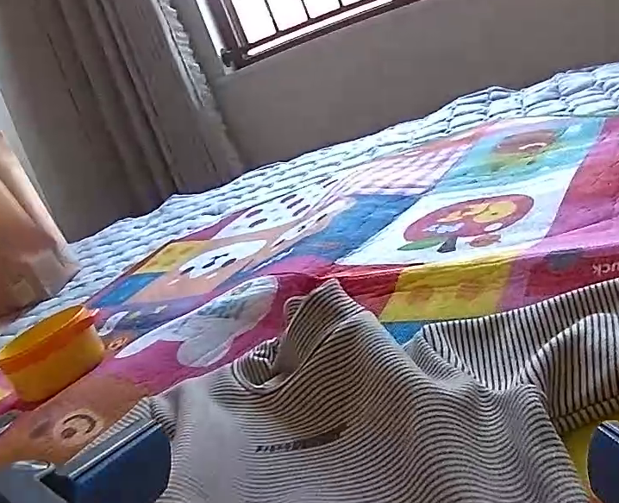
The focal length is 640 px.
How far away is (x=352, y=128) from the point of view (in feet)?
7.976

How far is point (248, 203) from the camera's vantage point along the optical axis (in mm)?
1182

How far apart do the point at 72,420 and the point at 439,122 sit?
92.7 cm

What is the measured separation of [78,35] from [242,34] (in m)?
0.691

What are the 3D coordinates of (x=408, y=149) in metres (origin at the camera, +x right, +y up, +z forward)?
(0.163, 0.171, 1.055)

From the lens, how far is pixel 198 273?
872 millimetres

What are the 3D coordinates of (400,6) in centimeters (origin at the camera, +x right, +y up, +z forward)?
(32.6, 92.3, 227.5)

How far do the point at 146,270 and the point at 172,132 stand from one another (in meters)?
1.584

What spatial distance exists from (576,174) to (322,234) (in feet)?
0.932

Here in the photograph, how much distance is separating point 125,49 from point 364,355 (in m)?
2.369

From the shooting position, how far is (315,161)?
4.295ft

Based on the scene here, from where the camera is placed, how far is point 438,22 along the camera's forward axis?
7.345ft

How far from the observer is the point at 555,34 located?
212.5cm

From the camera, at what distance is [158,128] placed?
98.53 inches

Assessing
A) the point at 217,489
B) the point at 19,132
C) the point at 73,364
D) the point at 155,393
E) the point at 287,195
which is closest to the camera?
the point at 217,489

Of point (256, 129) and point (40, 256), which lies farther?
point (256, 129)

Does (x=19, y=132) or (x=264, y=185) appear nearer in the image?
(x=264, y=185)

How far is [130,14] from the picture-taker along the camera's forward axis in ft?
7.827

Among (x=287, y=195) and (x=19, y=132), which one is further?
(x=19, y=132)

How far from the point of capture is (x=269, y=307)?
57.2 centimetres

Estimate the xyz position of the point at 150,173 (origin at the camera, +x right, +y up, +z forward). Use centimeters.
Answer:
(-65.3, 31.7, 256.1)

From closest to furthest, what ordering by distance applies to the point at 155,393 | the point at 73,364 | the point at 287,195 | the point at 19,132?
the point at 155,393
the point at 73,364
the point at 287,195
the point at 19,132

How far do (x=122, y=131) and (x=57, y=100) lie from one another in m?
0.310
